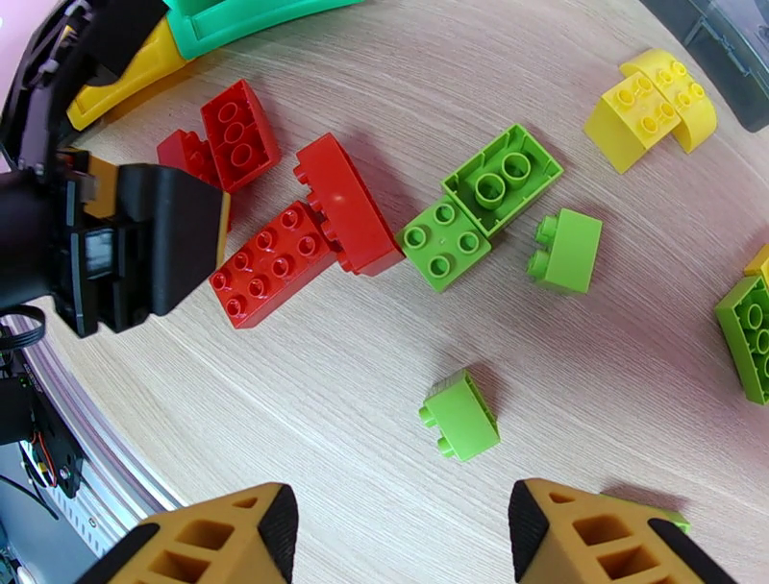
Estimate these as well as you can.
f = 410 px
On the image's horizontal axis, does the green brick at pixel (503, 179) fall left or right of the red lego at pixel (354, 224)?
=> right
For the red lego at pixel (354, 224) to reach the light green lego at pixel (458, 410), which vertical direction in the image does it need to move?
=> down
From the light green lego at pixel (458, 410), is the gripper toward the right or left edge of the image?
=> left
